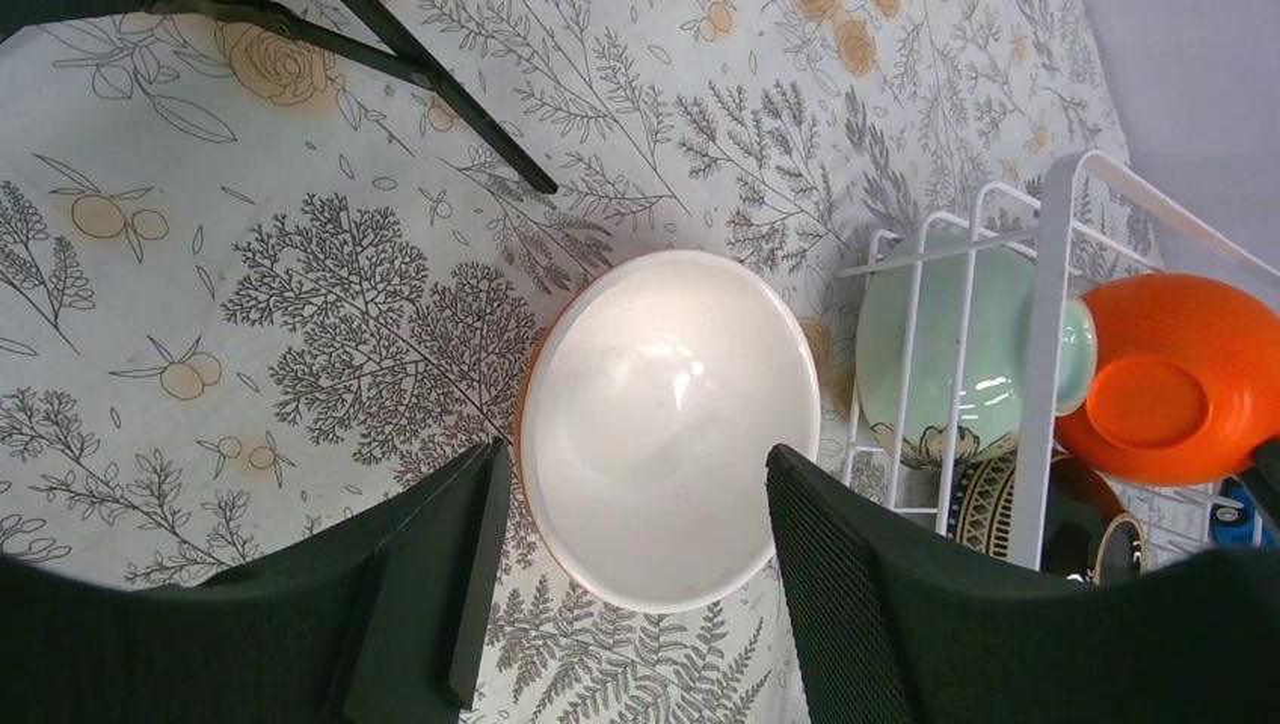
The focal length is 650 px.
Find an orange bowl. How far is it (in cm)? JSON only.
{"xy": [1175, 418], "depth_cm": 31.2}
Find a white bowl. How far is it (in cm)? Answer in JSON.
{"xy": [673, 377], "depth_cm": 25.9}
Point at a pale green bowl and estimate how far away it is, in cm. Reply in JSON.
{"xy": [993, 388], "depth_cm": 27.6}
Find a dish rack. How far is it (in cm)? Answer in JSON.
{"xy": [1042, 242], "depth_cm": 22.2}
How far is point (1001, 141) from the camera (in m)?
0.401
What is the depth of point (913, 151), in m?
0.355
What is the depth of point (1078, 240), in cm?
46.0
